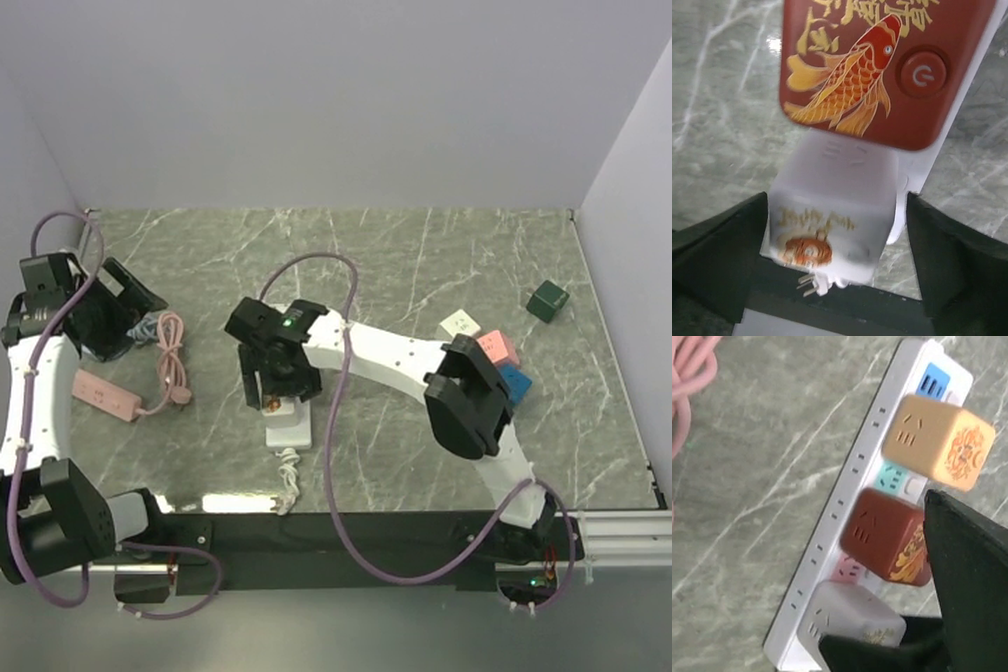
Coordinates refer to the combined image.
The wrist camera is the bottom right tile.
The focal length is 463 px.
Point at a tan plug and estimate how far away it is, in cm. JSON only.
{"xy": [946, 446], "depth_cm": 33.0}
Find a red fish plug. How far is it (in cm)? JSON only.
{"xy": [887, 534], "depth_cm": 34.2}
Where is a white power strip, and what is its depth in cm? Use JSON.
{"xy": [828, 523], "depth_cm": 38.9}
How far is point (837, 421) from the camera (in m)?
0.381
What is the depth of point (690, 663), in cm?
36.7
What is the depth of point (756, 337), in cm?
31.7
